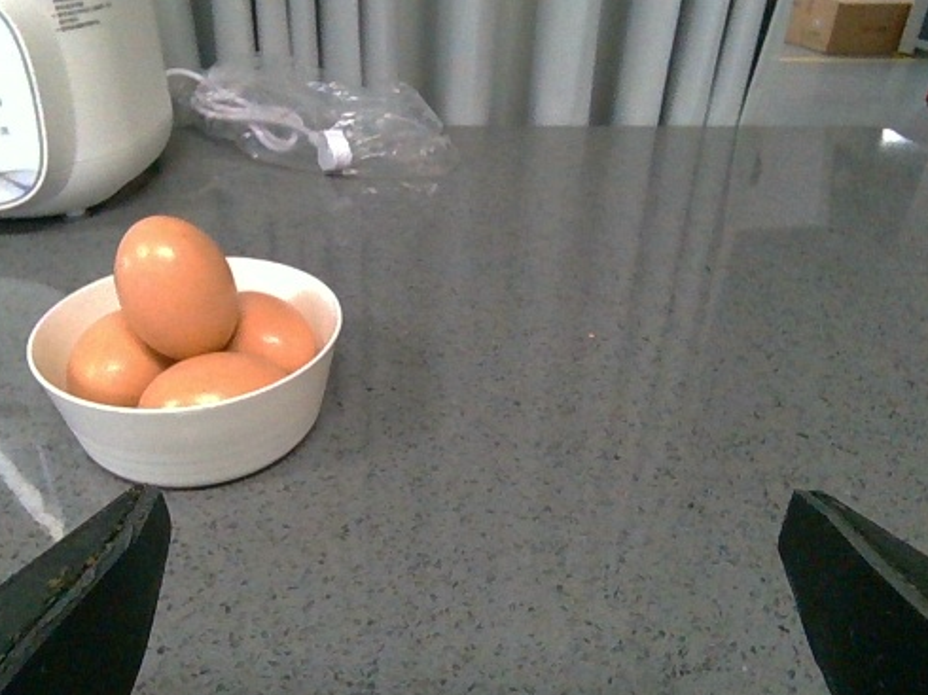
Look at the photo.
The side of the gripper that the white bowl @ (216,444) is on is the left.
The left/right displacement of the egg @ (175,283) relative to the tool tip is nine centimetres left.
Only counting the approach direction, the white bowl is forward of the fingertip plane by thirteen centimetres.
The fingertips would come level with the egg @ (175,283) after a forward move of seventeen centimetres.
